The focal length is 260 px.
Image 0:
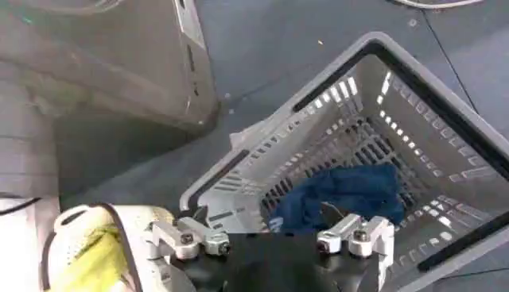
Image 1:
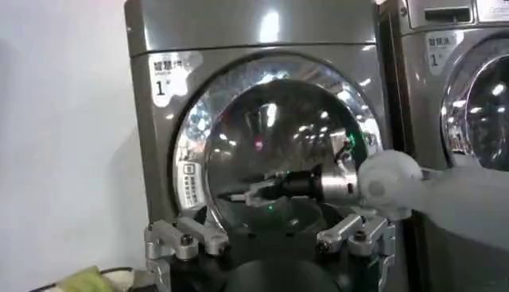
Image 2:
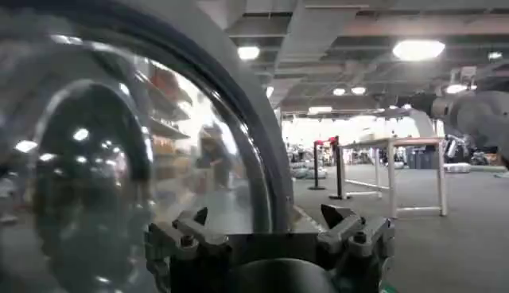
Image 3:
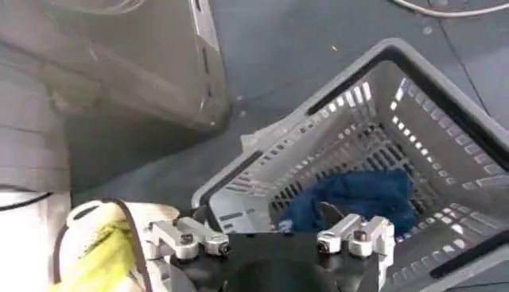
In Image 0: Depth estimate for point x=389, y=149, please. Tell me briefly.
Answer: 57.0 centimetres from the camera.
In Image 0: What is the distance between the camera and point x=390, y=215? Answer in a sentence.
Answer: It's roughly 53.8 centimetres from the lens.
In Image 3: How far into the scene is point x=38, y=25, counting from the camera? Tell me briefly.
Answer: Somewhere near 31.7 centimetres.
